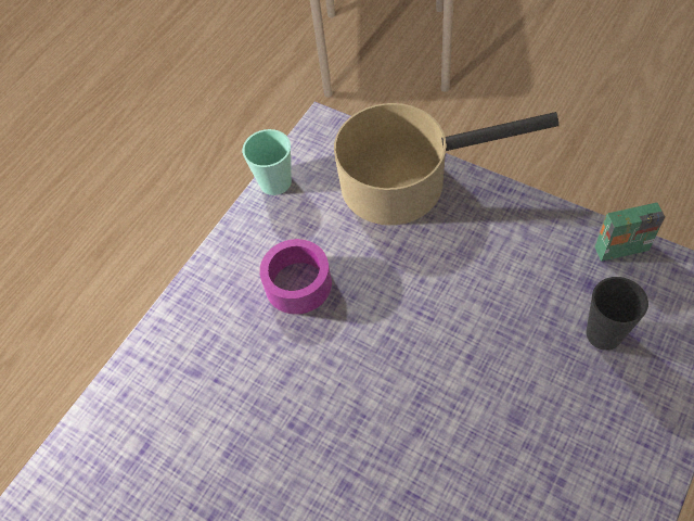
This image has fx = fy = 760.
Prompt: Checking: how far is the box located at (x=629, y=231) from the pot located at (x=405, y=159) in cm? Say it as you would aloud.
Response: thirty-seven centimetres

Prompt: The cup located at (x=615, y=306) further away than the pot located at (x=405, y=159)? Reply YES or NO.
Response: NO

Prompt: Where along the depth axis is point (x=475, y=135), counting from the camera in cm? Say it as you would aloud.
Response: one hundred thirteen centimetres

